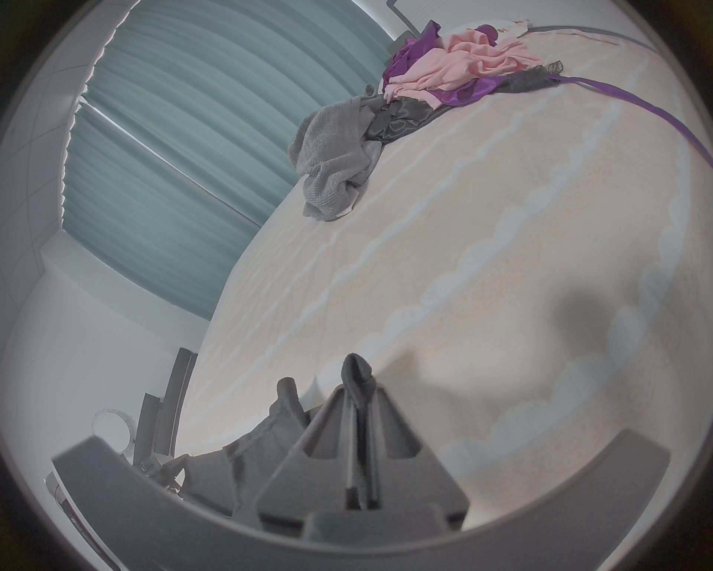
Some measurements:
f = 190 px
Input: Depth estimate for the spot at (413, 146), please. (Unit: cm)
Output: 21.8 centimetres
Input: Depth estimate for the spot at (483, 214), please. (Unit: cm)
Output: 10.4 centimetres
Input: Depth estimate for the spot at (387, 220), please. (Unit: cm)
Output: 17.3 centimetres
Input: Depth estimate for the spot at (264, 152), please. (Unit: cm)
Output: 114.7 centimetres
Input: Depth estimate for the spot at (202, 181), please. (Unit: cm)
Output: 116.1 centimetres
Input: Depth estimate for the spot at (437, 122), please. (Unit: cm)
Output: 21.1 centimetres
